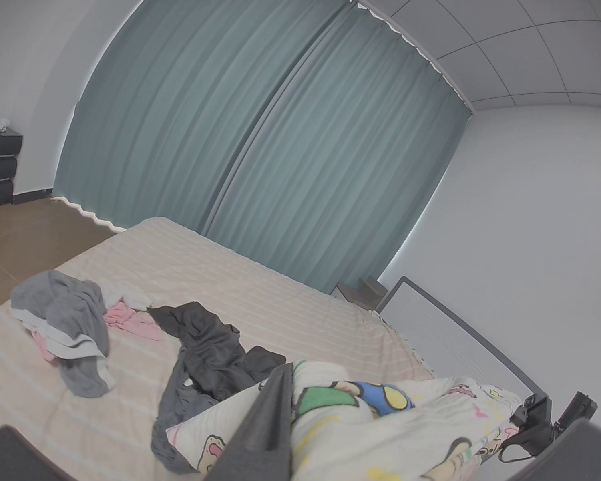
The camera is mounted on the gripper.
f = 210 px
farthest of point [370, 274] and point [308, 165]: point [370, 274]
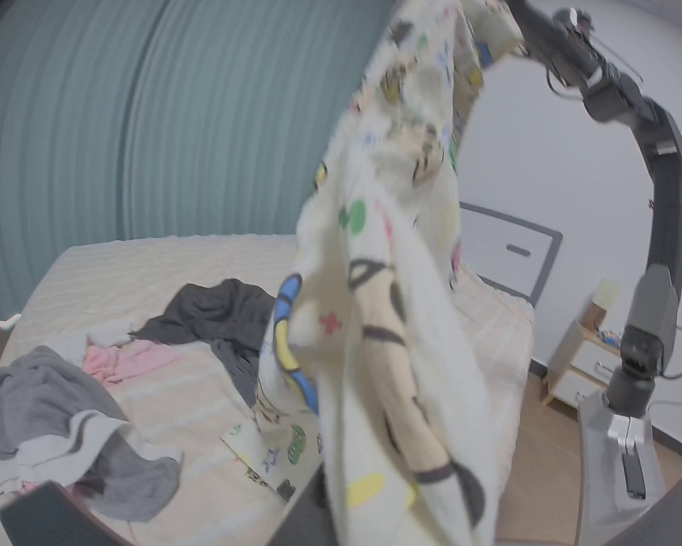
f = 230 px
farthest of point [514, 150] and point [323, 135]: point [323, 135]
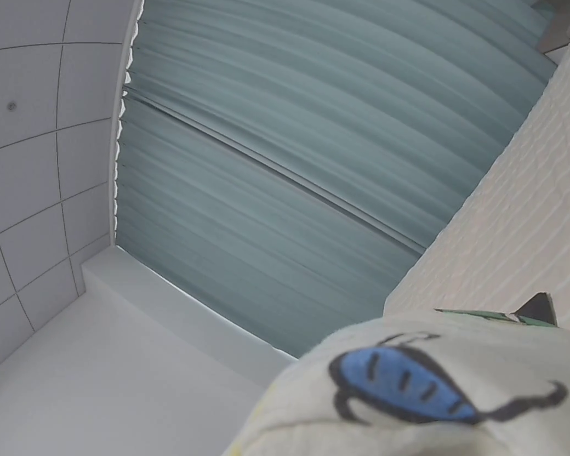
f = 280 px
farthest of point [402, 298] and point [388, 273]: point [388, 273]
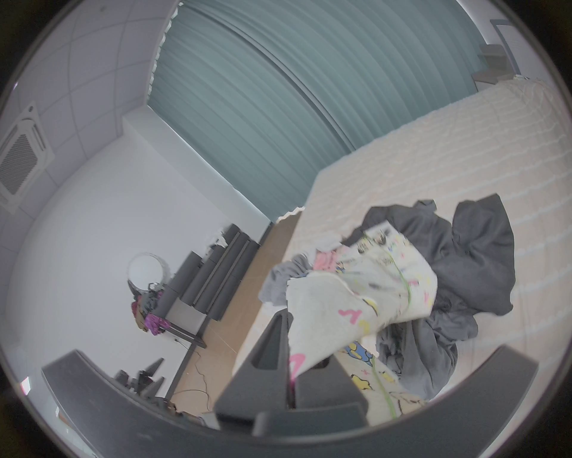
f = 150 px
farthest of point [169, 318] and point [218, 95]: point [169, 318]
